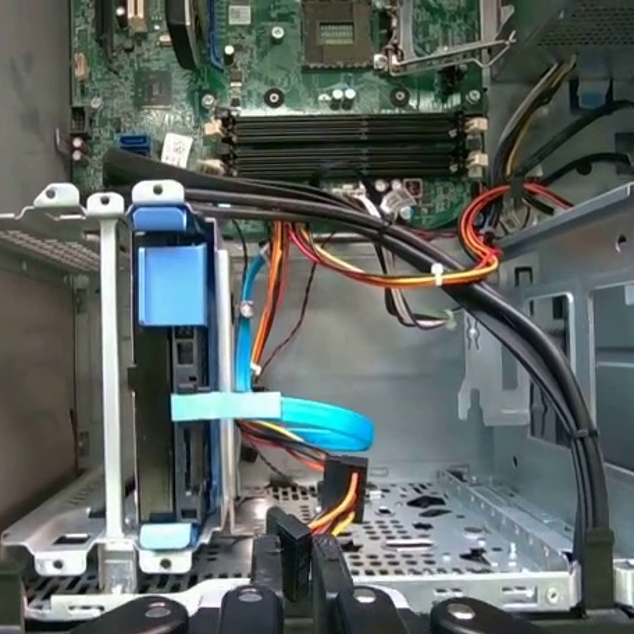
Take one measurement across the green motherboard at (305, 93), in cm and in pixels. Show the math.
Real span ≈ 24.1 cm
Opposite edges: (72, 96), (479, 92)
Span in the image = √((479 - 72)² + (96 - 92)²) = 407 px
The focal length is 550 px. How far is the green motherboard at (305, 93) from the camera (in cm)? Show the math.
Depth = focal length × real span / span in the image = 550 × 24.1 / 407 = 32.6 cm
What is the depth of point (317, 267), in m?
0.342
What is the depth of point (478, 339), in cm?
28.1
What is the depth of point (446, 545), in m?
0.226
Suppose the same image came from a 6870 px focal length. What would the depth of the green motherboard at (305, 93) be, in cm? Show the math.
Depth = focal length × real span / span in the image = 6870 × 24.1 / 407 = 406.8 cm
